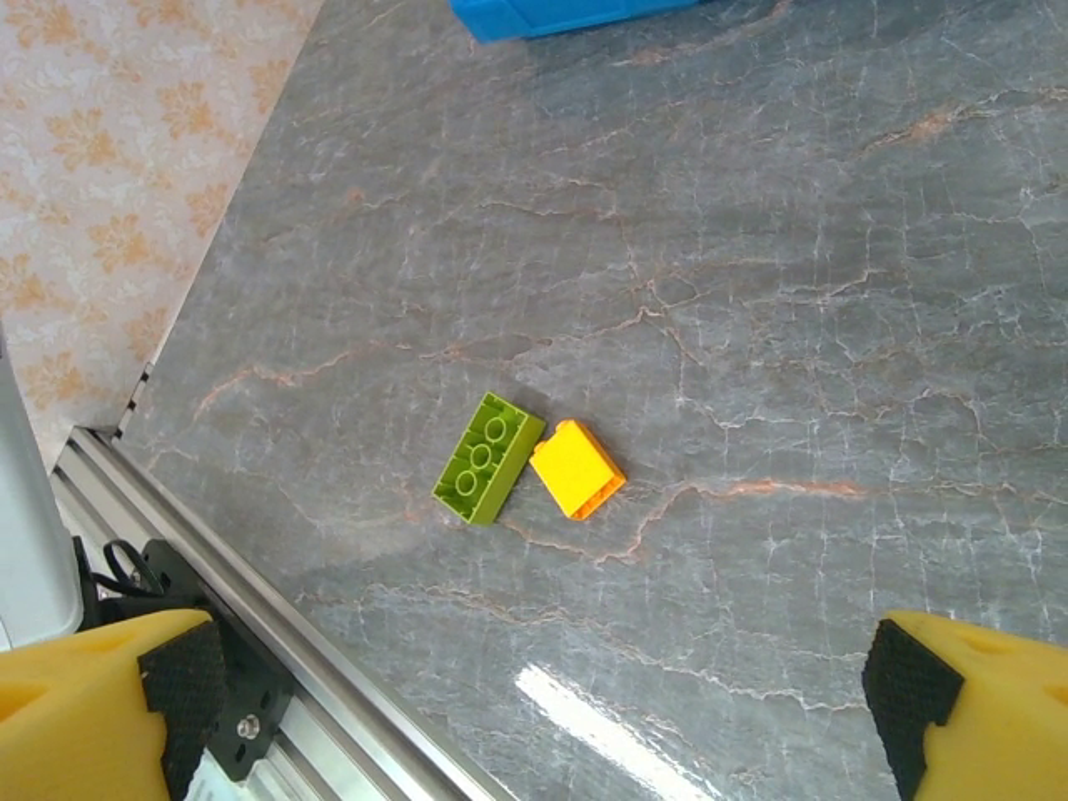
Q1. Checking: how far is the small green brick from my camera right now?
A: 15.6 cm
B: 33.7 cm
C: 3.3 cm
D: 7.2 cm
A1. B

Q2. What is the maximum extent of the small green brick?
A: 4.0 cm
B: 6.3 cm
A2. B

